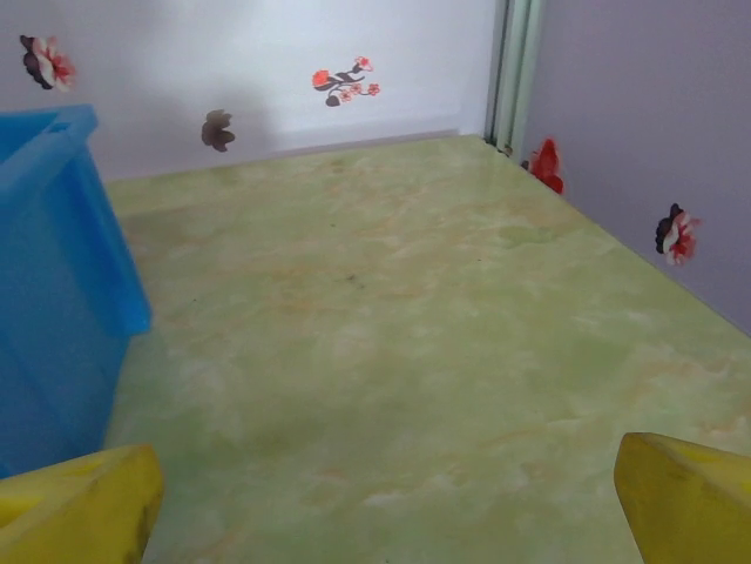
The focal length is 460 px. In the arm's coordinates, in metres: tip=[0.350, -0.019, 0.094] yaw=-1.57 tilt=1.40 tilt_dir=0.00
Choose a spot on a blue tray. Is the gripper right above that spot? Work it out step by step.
Blue tray: pixel (74, 302)
Where the gripper would land: below the picture
Gap right in the picture ≈ -0.127 m
Gap up in the picture ≈ 0.093 m
Picture right, in the arm's axes = (cos(yaw), sin(yaw)) = (cos(-1.57), sin(-1.57)) = (0.001, -1.000)
Picture up, in the arm's axes = (-sin(yaw), cos(yaw)) = (1.000, 0.001)
Move = gap right × picture right + gap up × picture up = -0.127 × (0.001, -1.000) + 0.093 × (1.000, 0.001) = (0.093, 0.127) m
New position = tip + move = (0.350, -0.019) + (0.093, 0.127) = (0.443, 0.108) m
Length of the move = √(0.093² + 0.127²) = 0.157 m
Lined up (within 0.02 m)? 0.157 ≥ 0.02, so no
